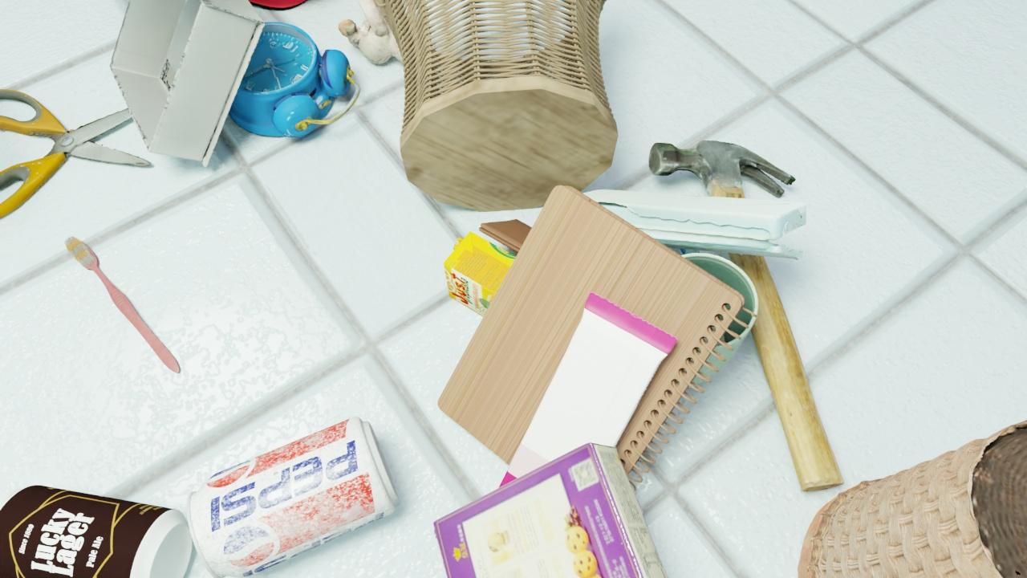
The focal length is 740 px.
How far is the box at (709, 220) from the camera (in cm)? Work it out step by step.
Edges: (584, 194), (806, 212)
True size across the view ≈ 18.5 cm
Size in the image = √((806 − 584)² + (212 − 194)²) = 223 px
Distance = focal length × true size / size in the image = 740 × 18.5 / 223 = 61.4 cm
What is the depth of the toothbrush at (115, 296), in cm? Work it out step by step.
Edges: (69, 237), (180, 369)
True size across the view ≈ 15.6 cm
Size in the image = √((180 − 69)² + (369 − 237)²) = 172 px
Distance = focal length × true size / size in the image = 740 × 15.6 / 172 = 67.1 cm
